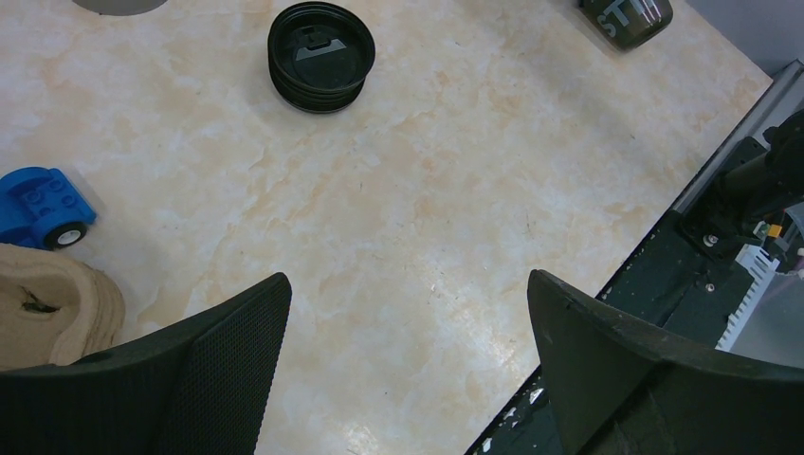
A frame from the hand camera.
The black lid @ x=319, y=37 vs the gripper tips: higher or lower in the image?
higher

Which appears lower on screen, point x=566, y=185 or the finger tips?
the finger tips

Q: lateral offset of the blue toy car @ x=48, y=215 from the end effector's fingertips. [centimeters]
left 26.2 cm

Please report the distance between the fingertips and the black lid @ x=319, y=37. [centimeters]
30.7 cm

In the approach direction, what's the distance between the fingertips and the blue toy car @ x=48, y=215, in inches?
4.5 in

